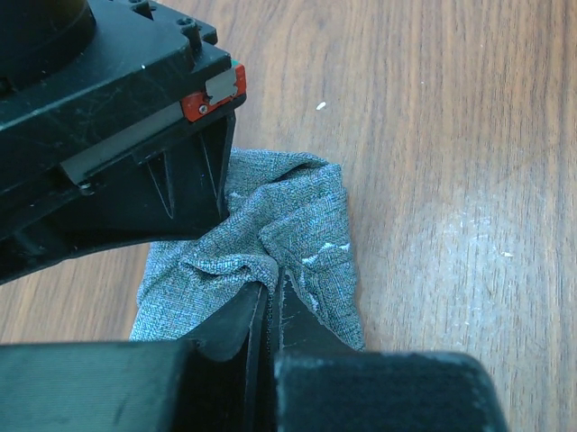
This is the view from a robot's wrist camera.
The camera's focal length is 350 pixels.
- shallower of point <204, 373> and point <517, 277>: point <204, 373>
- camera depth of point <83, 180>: 7.6 cm
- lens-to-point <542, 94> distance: 16.0 cm
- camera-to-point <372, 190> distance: 16.6 cm
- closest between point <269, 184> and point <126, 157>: point <126, 157>
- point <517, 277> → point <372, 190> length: 7.0 cm
